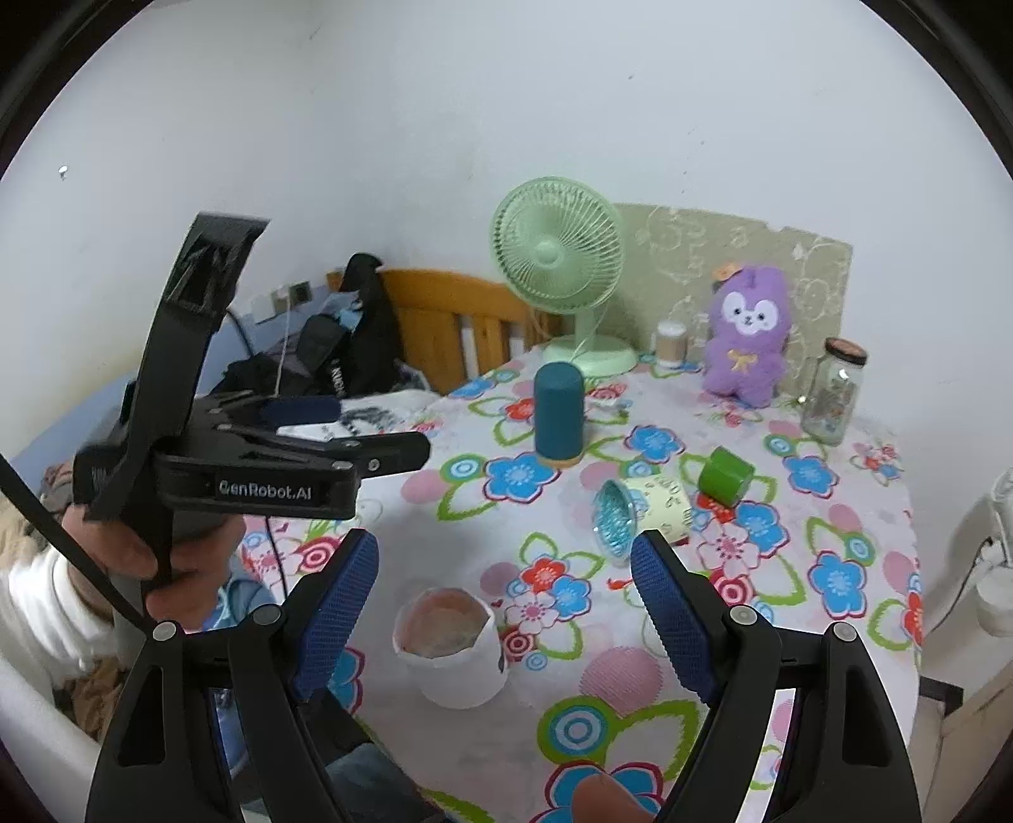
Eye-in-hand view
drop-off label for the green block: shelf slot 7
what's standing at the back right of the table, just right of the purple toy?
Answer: a clear glass jar with a lid
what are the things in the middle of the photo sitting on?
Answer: they're on a table covered with a white cloth that has a colorful flower print.
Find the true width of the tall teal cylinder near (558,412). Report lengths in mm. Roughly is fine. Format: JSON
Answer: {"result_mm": 54}
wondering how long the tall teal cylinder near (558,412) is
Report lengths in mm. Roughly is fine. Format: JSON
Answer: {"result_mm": 112}
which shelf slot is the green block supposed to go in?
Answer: the green block should go in shelf slot 7.
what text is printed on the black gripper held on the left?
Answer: GenRobot.AI
